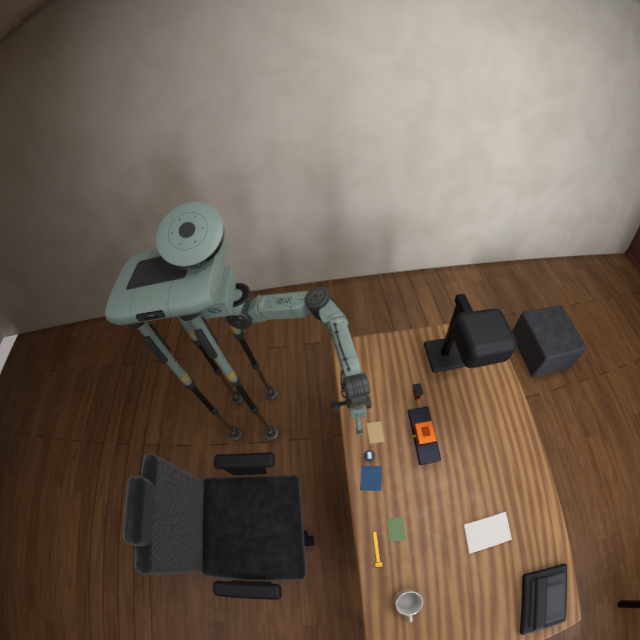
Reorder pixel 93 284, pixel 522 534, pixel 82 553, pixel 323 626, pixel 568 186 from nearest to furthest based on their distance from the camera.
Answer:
pixel 522 534
pixel 323 626
pixel 82 553
pixel 568 186
pixel 93 284

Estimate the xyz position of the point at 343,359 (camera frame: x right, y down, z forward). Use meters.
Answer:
(0.069, 0.116, 0.936)

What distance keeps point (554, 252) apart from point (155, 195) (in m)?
3.79

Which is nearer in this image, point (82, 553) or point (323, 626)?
point (323, 626)

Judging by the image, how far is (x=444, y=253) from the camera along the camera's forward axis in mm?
2697

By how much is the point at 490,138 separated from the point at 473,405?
6.234ft

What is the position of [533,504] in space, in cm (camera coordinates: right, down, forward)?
(83.5, 72.2, 90.7)

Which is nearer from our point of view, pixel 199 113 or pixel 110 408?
pixel 199 113

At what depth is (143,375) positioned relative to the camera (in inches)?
94.67

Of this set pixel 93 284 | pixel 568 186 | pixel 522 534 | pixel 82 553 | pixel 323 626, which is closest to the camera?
pixel 522 534

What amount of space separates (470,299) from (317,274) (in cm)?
136.3

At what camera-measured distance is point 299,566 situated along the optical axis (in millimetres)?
1093

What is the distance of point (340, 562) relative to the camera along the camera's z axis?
4.722 feet

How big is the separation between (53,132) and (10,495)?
3142 millimetres

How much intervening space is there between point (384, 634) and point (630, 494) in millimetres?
2076

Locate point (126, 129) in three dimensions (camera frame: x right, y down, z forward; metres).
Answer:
(-1.292, -1.272, 1.594)

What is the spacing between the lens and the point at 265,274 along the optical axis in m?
2.74

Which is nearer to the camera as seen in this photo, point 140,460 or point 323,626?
point 323,626

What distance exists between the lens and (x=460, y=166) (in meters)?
2.04

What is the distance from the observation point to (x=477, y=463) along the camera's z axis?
1.07 metres

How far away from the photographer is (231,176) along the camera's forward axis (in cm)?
200.8

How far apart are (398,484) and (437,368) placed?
0.51m

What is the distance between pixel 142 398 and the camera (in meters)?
2.26
